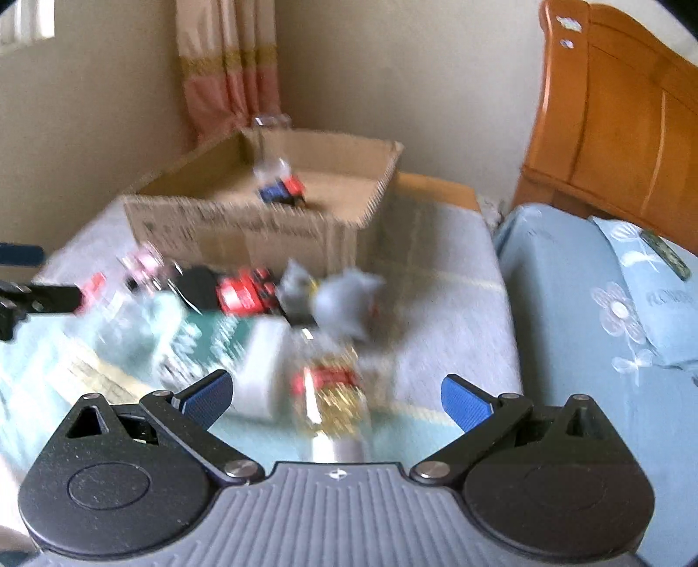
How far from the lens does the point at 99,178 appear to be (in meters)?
0.540

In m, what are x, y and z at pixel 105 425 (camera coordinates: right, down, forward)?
(-0.059, 0.032, 0.063)

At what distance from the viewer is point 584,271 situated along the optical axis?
0.501 meters

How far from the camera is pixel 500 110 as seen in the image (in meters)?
0.723

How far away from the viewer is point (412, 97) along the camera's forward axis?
2.617 ft

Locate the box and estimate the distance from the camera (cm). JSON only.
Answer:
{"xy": [261, 217], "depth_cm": 24.4}

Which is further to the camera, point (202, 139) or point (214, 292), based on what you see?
point (202, 139)

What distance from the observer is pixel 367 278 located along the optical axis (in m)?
0.242

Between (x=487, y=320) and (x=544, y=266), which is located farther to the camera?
(x=544, y=266)

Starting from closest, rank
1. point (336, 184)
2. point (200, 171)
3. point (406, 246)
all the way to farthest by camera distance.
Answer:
point (406, 246) < point (200, 171) < point (336, 184)

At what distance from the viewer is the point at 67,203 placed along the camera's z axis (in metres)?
0.480

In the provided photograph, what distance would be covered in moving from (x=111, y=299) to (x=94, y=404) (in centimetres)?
17.6

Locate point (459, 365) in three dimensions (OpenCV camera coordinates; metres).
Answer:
(0.095, 0.052, 0.239)

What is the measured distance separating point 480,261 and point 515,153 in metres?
0.701

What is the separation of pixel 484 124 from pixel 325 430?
94.1 cm

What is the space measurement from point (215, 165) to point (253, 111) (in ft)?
1.357

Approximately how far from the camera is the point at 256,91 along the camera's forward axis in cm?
68.2

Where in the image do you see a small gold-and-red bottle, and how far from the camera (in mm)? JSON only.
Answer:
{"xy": [331, 392], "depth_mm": 175}

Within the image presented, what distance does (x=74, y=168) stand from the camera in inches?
18.37
